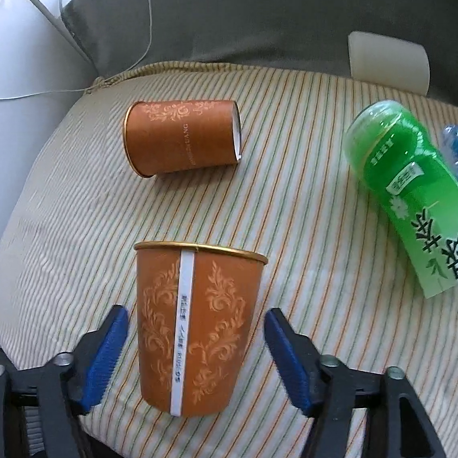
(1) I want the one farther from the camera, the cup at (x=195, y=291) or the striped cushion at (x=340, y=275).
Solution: The striped cushion.
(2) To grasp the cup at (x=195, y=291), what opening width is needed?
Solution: 2.0 in.
